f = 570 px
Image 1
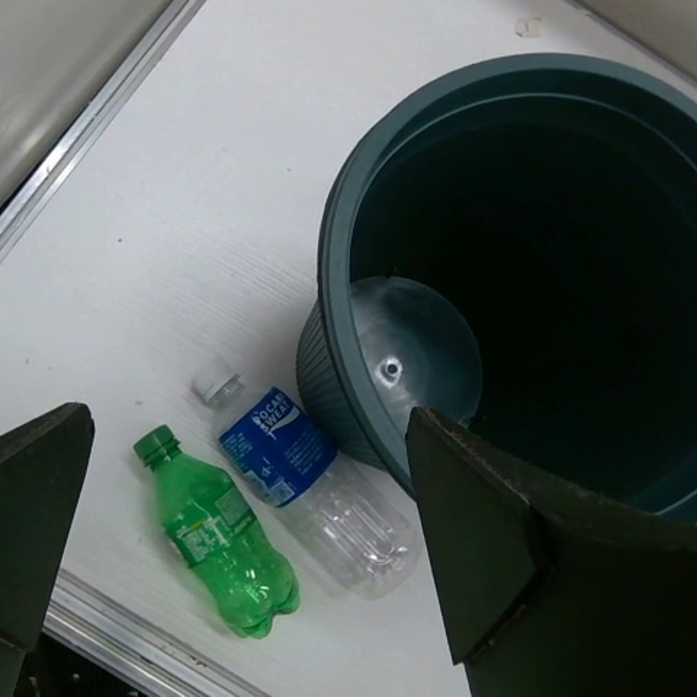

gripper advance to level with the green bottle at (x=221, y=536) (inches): 2.7
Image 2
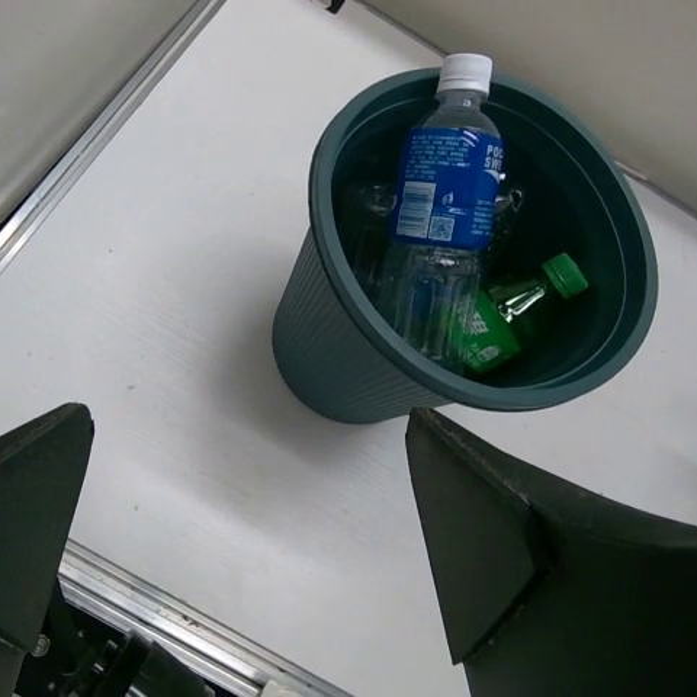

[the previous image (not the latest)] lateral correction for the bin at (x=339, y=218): right
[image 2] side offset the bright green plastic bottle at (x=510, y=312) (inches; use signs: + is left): -6.9
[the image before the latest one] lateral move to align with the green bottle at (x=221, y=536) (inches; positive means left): 1.0
